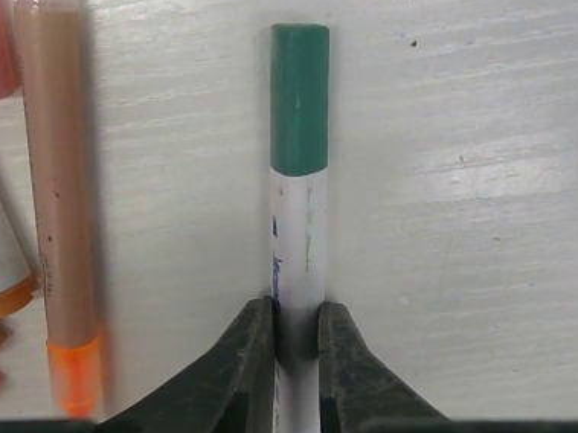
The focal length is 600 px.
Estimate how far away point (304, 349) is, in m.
0.147
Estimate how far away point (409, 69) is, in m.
0.129
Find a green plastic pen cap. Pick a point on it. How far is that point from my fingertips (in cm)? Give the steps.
Where the fingertips would meet: at (298, 313), depth ≈ 14.9 cm
Green plastic pen cap: at (302, 44), depth ≈ 11.8 cm
Ahead = object depth - fingertip depth = 11.8 - 14.9 = -3.1 cm
Right of the fingertips ≈ 0.2 cm
Down from the fingertips ≈ -5.6 cm
Straight-line distance = √(ahead² + right² + down²) = √((-3.1)² + 0.2² + (-5.6)²) = 6.4 cm
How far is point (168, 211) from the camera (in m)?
0.138
